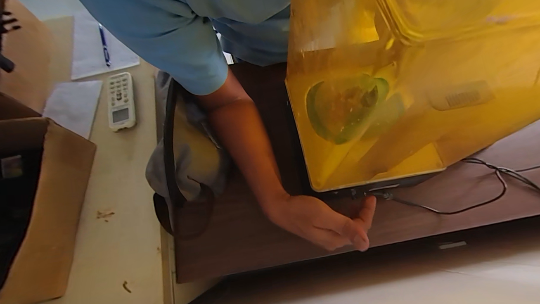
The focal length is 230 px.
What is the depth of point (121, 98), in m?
0.467
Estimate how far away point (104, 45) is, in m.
0.541
